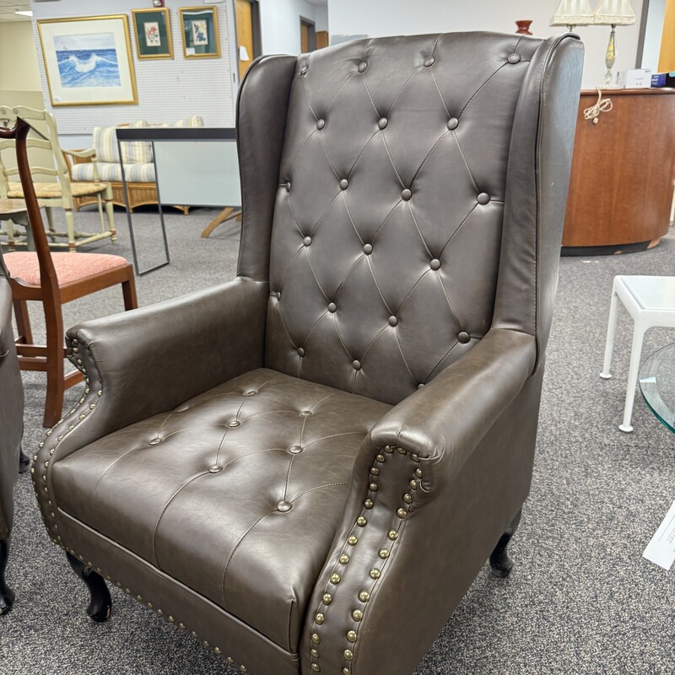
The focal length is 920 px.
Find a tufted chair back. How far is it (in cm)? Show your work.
Pixel: (396, 207)
Opposite edges: (346, 390), (445, 35)
Span in pixels = √((445 - 346)² + (390 - 35)²) = 369 px
Actual span ≈ 64.6 cm
Depth = focal length × actual span / span in pixels = 920 × 64.6 / 369 = 161.1 cm
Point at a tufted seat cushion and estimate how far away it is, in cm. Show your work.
Pixel: (229, 493)
Opposite edges: (62, 510), (348, 477)
Span in pixels = √((348 - 62)² + (510 - 477)²) = 288 px
Actual span ≈ 43.4 cm
Depth = focal length × actual span / span in pixels = 920 × 43.4 / 288 = 138.6 cm
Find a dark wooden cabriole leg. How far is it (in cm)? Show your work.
Pixel: (94, 590)
Opposite edges: (69, 553), (107, 618)
Span in pixels = √((107 - 69)² + (618 - 553)²) = 75 px
Actual span ≈ 12.8 cm
Depth = focal length × actual span / span in pixels = 920 × 12.8 / 75 = 157.0 cm
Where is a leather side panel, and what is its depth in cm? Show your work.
Pixel: (261, 154)
Opposite edges: (252, 278), (269, 56)
Span in pixels = √((269 - 252)² + (278 - 56)²) = 223 px
Actual span ≈ 42.3 cm
Depth = focal length × actual span / span in pixels = 920 × 42.3 / 223 = 174.5 cm
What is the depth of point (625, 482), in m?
1.936
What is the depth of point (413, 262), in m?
1.591
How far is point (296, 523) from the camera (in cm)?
129.4
